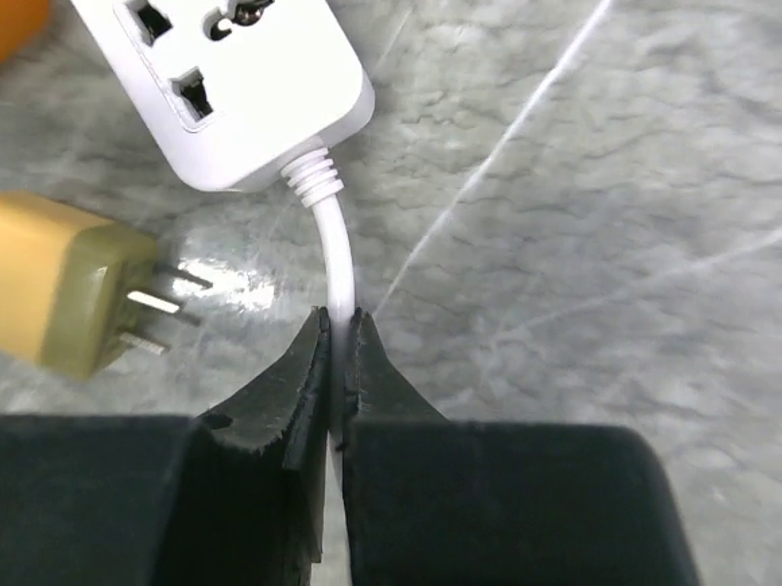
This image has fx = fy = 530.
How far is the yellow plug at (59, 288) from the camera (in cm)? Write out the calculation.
True size ≈ 4.3 cm
Opposite edges: (35, 361), (85, 211)
Size in the image = √((85 − 35)² + (361 − 211)²) = 158 px
Depth = focal length × true size / size in the image = 530 × 4.3 / 158 = 14.4 cm
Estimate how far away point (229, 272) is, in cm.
16.2
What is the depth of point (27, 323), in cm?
14.0
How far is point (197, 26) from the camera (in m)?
0.11
